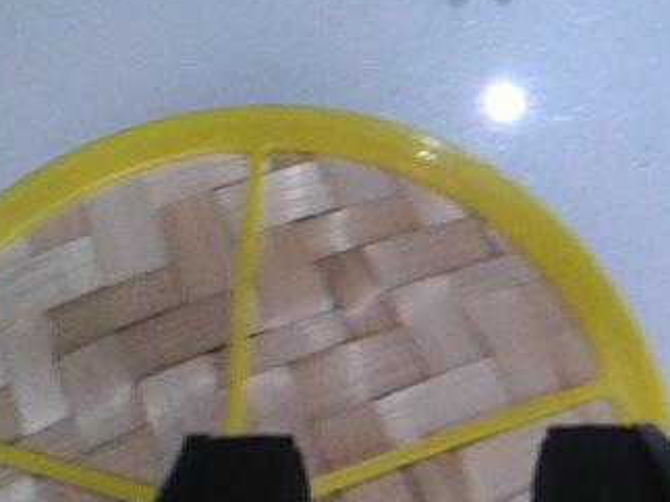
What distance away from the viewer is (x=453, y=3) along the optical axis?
444mm

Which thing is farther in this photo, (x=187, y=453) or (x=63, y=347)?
(x=63, y=347)

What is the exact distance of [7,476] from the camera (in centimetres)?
23.8

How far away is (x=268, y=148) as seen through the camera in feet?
0.87

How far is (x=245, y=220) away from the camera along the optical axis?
254 mm

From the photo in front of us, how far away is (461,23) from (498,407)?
243mm

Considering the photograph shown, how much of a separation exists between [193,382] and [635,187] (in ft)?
0.80

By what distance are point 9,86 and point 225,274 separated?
23.7 centimetres

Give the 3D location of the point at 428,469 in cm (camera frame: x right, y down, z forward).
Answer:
(2.1, 5.0, 23.4)

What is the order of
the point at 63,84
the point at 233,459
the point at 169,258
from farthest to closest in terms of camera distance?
1. the point at 63,84
2. the point at 169,258
3. the point at 233,459

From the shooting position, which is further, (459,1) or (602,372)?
(459,1)

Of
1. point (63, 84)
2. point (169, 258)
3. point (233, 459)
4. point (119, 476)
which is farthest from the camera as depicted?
point (63, 84)

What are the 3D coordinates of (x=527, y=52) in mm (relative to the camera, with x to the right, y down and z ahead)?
(83, -86, 435)

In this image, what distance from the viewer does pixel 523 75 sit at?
1.418 ft

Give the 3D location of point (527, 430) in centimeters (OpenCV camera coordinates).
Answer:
(4.6, 4.2, 24.0)

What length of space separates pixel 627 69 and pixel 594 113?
0.03 m

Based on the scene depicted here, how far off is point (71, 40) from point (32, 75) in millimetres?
23

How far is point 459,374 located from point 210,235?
0.07m

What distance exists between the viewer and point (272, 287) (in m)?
0.24

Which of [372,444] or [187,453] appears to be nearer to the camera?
[187,453]

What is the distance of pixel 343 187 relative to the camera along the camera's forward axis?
258 millimetres

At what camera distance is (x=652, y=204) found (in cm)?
41.2

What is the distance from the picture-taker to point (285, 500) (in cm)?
10.0
